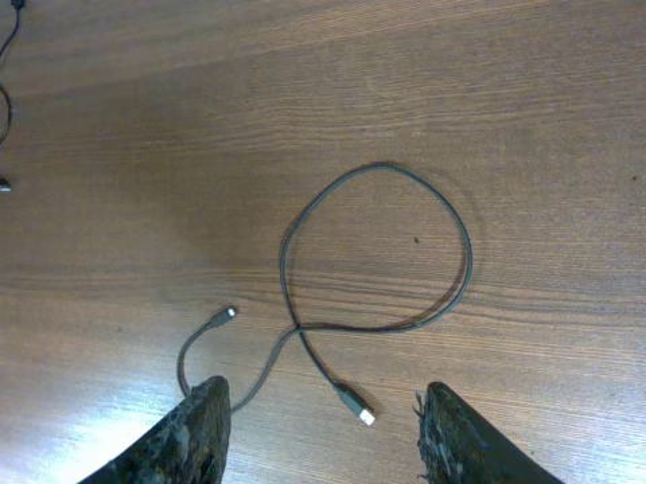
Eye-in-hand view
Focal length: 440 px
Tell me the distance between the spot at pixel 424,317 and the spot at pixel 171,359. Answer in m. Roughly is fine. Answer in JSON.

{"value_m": 0.30}

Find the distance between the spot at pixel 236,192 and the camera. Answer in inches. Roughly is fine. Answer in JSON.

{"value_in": 19}

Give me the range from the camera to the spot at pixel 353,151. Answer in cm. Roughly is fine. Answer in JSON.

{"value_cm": 43}

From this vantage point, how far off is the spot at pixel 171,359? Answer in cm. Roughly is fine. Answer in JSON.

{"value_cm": 51}

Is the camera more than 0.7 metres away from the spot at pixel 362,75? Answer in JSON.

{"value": false}

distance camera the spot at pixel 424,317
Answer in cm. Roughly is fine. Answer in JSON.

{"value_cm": 40}

